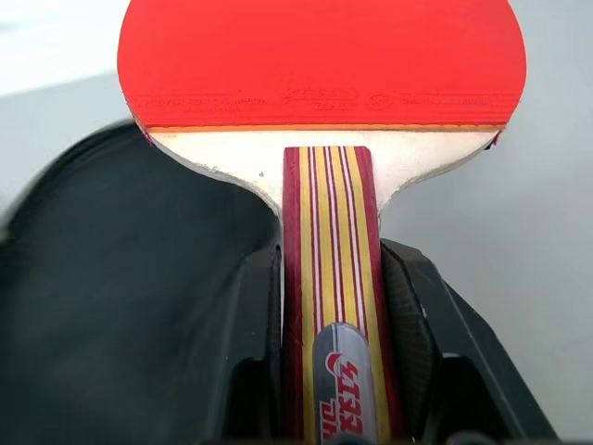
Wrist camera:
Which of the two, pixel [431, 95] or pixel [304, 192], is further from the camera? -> Pixel [431, 95].
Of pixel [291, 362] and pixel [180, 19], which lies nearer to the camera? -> The closer one is pixel [291, 362].
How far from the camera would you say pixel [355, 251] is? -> Depth: 8.6 centimetres.
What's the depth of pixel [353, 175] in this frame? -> Somewhere near 10.1 centimetres.
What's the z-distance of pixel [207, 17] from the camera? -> About 12.5 centimetres.
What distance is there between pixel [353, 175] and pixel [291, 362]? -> Roughly 5.2 centimetres.
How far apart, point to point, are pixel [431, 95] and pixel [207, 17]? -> My estimate is 8.1 centimetres.
